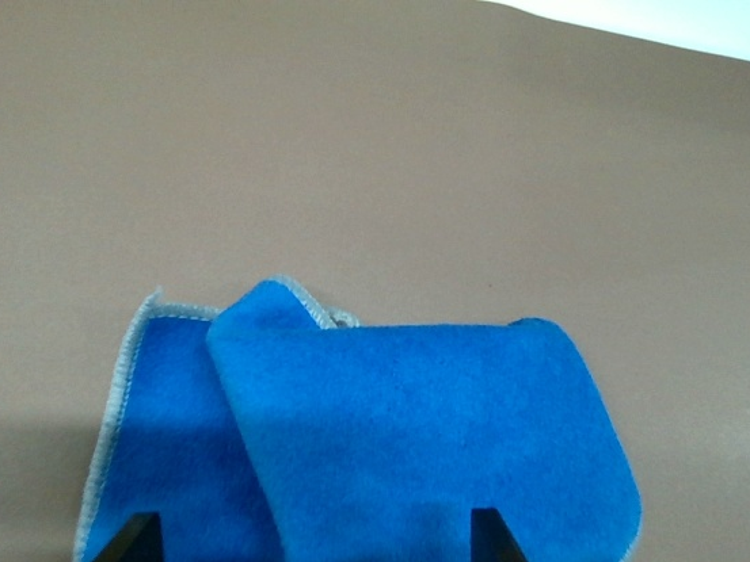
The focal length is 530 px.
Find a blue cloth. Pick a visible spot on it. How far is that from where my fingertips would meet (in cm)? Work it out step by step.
Where the fingertips would meet: at (318, 517), depth ≈ 16.4 cm
Blue cloth: at (315, 459), depth ≈ 15.7 cm
Ahead = object depth - fingertip depth = 15.7 - 16.4 = -0.7 cm
Right of the fingertips ≈ 0.0 cm
Down from the fingertips ≈ -2.0 cm
Total distance = sqrt(ahead^2 + right^2 + down^2) = sqrt((-0.7)^2 + 0.0^2 + (-2.0)^2) = 2.1 cm
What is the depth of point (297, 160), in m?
0.231
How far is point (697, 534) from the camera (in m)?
0.222
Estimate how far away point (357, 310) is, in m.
0.219
